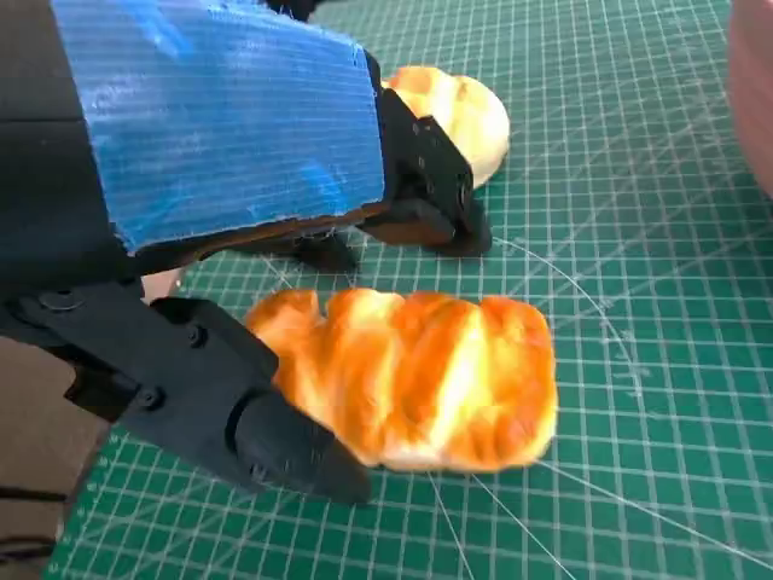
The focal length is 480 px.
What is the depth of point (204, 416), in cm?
8.1
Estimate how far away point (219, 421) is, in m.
0.083
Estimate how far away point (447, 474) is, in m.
0.165
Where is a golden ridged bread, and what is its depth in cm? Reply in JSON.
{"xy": [425, 381], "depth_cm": 13.9}
